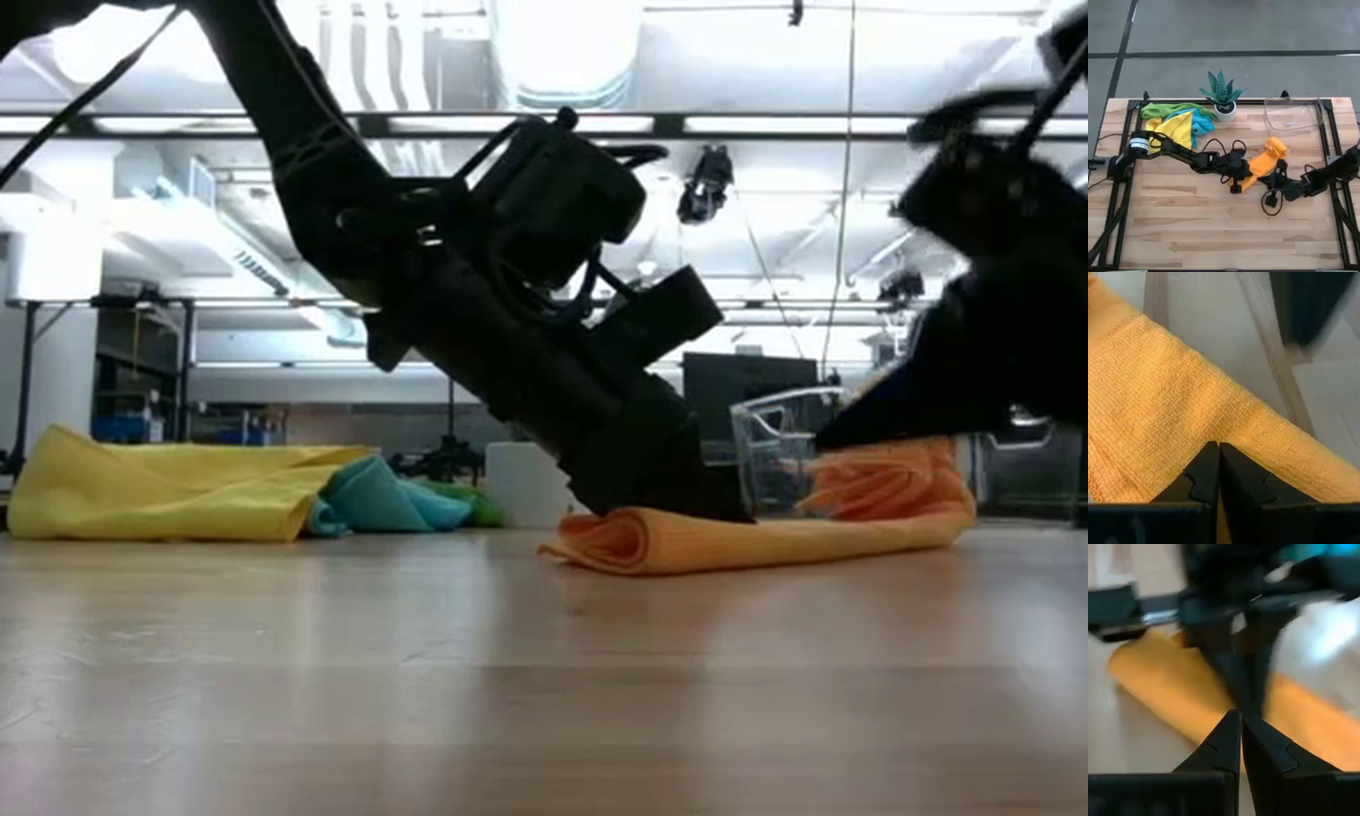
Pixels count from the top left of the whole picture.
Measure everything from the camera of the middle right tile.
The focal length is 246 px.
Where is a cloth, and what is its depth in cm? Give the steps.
Location: (1164, 416)
Edges: (1092, 498), (1198, 354)
Size in pixels = √((1198 − 1092)² + (498 − 354)²) = 179 px
Real size ≈ 8.9 cm
Depth = focal length × real size / size in pixels = 246 × 8.9 / 179 = 12.2 cm
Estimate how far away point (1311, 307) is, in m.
0.073
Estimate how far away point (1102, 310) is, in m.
0.164
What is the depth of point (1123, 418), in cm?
12.1
